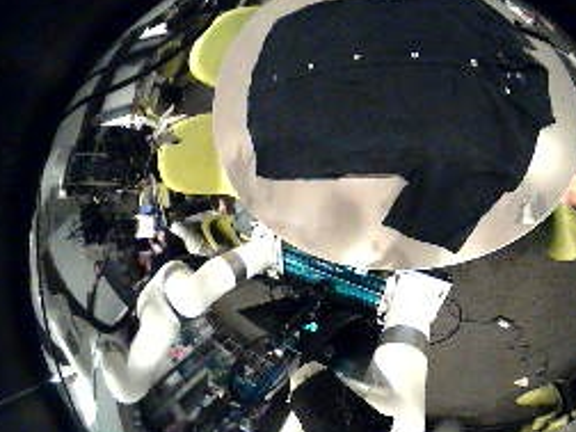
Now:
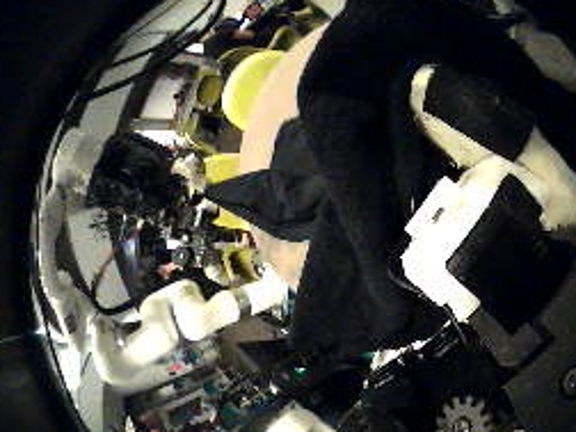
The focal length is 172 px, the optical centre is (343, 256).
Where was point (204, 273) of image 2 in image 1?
[186, 248]
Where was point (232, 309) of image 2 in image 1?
[226, 275]
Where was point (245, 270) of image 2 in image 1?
[228, 239]
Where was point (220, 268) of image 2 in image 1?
[202, 240]
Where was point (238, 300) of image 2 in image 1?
[231, 264]
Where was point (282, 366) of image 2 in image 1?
[291, 325]
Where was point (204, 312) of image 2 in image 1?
[197, 284]
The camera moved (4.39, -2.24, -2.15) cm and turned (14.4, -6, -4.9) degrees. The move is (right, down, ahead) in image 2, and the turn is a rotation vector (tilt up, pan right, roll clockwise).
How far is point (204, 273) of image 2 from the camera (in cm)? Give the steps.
Match in image 1: (186, 248)
Lens distortion: too large to triangulate
Depth by eye ~ 123.4 cm
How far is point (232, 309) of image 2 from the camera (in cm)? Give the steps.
Match in image 1: (226, 275)
Lens distortion: too large to triangulate
Depth by eye ~ 40.3 cm
